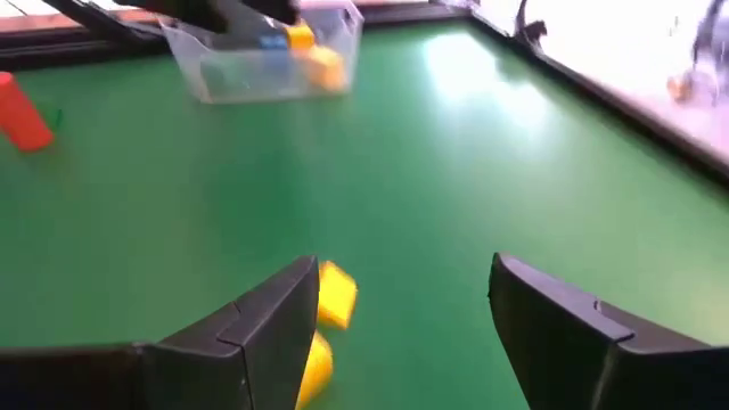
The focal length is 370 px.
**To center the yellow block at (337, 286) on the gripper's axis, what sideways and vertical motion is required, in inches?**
left 1.3 in, down 3.2 in

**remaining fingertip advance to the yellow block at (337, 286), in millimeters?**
118 mm

